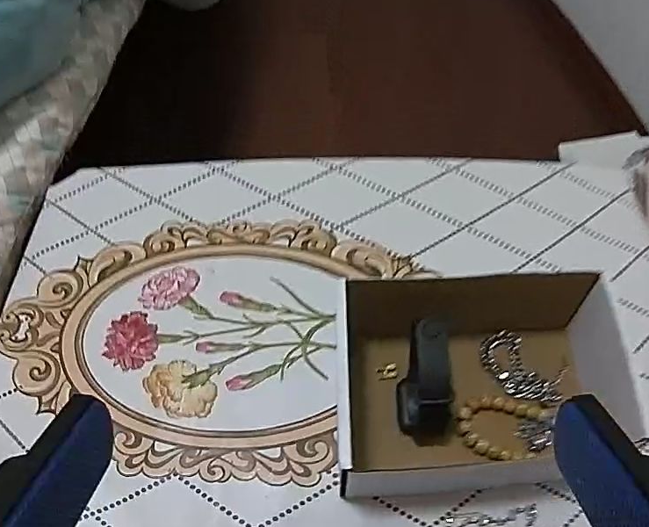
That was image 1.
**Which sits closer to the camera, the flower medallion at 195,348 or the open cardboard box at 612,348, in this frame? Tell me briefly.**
the open cardboard box

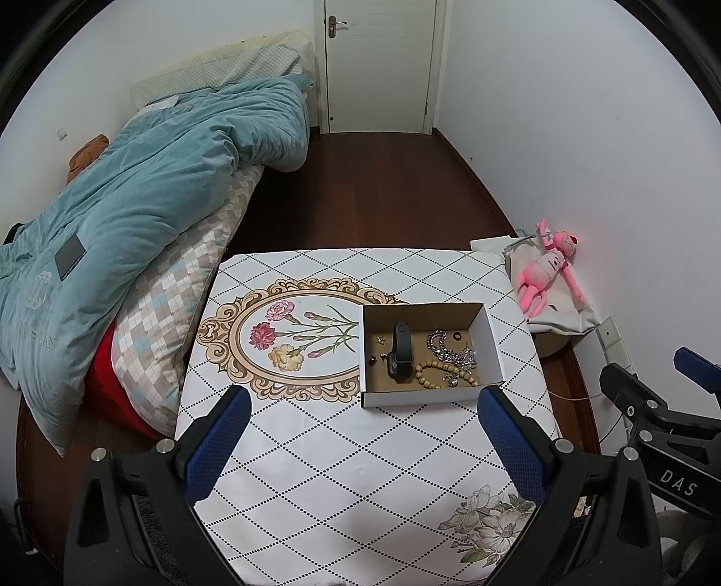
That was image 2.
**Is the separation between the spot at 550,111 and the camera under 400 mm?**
No

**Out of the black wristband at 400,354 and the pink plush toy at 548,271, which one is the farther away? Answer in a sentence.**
The more distant is the pink plush toy.

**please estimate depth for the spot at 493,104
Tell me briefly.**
About 1009 mm.

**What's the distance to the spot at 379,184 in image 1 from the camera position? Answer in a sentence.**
The spot at 379,184 in image 1 sits about 462 mm away.

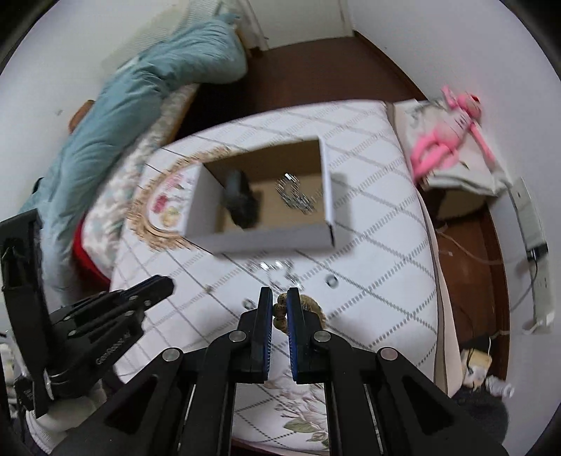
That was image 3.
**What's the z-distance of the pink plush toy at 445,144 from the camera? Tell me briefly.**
Depth: 497 mm.

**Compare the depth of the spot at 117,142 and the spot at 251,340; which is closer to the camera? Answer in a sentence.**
The nearer one is the spot at 251,340.

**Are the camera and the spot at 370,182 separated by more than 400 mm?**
No

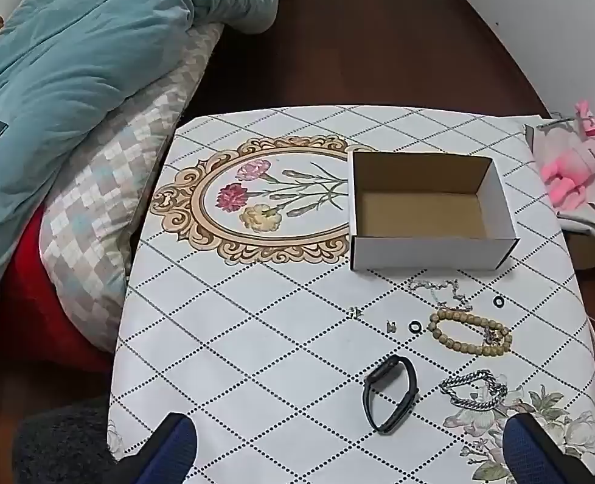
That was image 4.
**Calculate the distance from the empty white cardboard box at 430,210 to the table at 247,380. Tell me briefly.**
Around 293 mm, point to point.

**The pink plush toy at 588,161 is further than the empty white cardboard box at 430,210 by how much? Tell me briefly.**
Roughly 273 mm.

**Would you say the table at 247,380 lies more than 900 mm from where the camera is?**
No

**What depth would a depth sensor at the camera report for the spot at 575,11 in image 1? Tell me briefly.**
About 1310 mm.

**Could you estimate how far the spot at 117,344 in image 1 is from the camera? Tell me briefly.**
Close to 370 mm.

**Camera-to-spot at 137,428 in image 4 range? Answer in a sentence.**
That's 338 mm.

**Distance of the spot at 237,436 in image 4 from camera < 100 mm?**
No

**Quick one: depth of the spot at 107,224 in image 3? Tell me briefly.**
About 413 mm.

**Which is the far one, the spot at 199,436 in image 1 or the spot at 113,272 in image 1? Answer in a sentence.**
The more distant is the spot at 113,272 in image 1.

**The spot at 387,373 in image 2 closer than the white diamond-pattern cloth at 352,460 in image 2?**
No

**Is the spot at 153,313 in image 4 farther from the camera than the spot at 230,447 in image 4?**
Yes

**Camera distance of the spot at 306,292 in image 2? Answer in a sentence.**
The depth is 452 mm.

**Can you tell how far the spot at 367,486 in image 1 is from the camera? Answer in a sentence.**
It's about 278 mm away.

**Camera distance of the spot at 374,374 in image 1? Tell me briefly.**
Approximately 355 mm.

